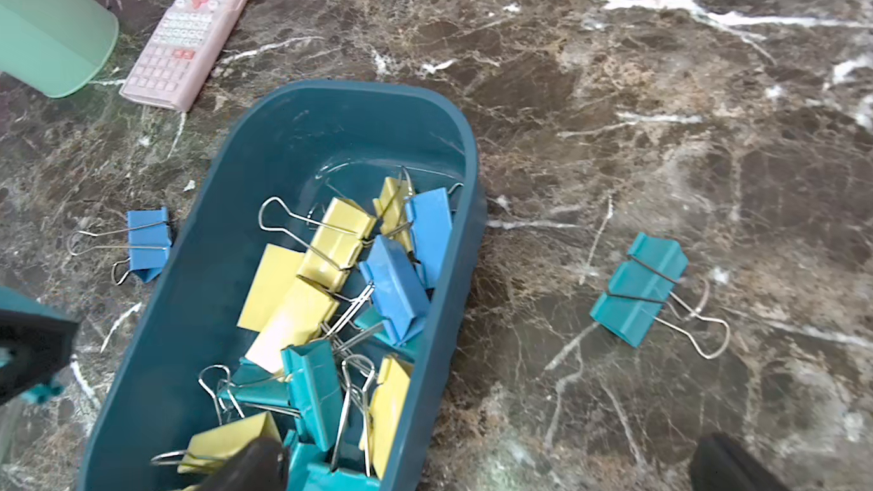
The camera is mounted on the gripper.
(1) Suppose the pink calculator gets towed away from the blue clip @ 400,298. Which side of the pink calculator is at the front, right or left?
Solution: Left
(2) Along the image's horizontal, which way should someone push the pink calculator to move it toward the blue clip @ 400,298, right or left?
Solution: Right
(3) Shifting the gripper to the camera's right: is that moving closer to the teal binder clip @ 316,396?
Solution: No
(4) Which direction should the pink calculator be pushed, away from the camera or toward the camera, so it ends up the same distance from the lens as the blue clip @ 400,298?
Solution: Toward the camera
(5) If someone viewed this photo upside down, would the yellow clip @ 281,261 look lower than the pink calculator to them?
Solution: No
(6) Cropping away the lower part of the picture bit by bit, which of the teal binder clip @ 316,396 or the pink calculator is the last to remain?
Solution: The pink calculator
